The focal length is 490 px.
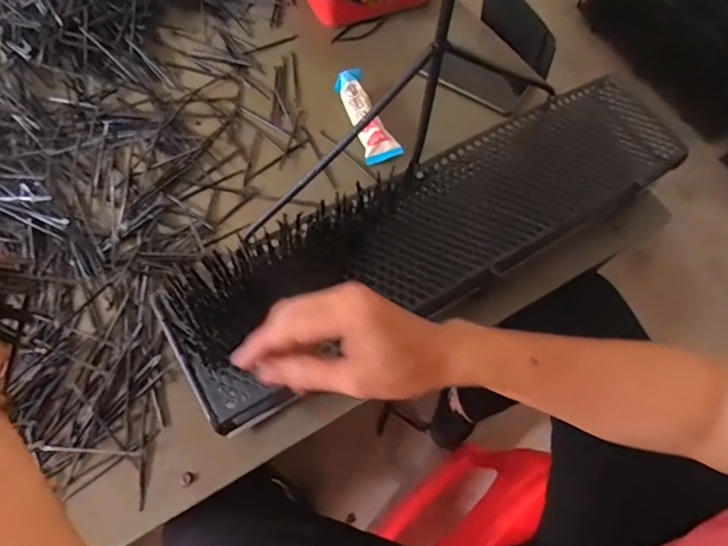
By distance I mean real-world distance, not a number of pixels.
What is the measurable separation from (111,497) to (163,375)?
0.392ft

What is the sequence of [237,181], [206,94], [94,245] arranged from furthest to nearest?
[206,94] > [237,181] > [94,245]

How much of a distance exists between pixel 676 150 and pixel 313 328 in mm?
530

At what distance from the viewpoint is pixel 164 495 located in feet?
1.538

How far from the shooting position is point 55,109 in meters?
0.655

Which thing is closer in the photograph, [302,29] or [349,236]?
[349,236]

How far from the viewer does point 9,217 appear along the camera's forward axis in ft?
1.840

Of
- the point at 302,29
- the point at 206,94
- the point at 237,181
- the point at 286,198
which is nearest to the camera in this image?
the point at 286,198

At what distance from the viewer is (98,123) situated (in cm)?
64.0

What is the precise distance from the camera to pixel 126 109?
25.79 inches

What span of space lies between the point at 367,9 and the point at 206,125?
340mm

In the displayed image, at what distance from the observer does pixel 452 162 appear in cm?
55.7

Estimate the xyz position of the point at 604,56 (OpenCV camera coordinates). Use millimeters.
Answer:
(833, -751, 1696)

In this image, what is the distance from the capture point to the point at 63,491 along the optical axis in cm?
45.9

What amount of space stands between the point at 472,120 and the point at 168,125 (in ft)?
1.395

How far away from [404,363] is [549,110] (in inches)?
17.16

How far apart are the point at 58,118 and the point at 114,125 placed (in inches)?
3.07

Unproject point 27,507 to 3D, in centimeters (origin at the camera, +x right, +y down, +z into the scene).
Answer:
(-17.0, 11.9, 24.7)

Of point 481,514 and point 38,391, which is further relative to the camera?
point 481,514

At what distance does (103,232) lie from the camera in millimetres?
569

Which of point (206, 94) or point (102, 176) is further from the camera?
point (206, 94)

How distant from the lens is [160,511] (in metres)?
0.463

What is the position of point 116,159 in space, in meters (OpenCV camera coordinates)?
(-0.313, -0.143, 0.619)
